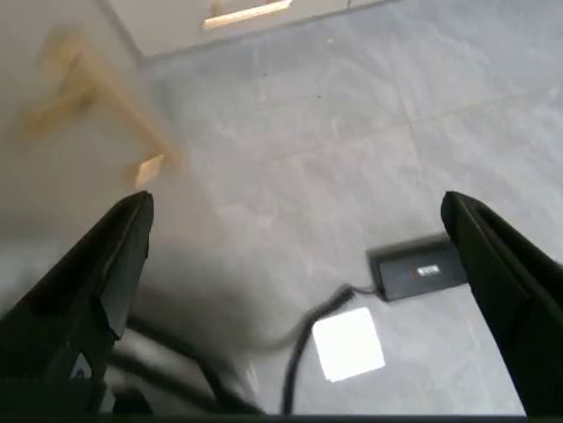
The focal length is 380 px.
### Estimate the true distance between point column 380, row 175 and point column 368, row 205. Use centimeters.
about 7.2 cm

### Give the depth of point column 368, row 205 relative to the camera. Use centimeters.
about 84.9 cm

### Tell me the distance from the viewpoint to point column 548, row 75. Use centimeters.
about 89.9 cm

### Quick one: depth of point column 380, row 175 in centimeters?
about 85.9 cm

